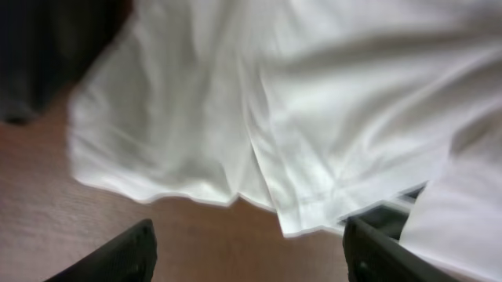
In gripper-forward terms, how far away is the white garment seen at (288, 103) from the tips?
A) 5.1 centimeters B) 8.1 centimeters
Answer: B
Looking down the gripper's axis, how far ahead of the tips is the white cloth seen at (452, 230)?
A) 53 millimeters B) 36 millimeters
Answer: A
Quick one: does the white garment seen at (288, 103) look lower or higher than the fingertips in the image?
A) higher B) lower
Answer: A
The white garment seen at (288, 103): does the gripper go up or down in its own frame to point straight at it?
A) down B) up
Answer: B
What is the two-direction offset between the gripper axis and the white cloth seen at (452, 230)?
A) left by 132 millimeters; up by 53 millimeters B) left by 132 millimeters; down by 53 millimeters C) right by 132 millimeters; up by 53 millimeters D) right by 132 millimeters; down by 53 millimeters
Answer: D
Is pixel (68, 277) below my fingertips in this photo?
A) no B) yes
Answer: B
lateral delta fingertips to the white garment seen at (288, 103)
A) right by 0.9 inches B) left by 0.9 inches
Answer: A
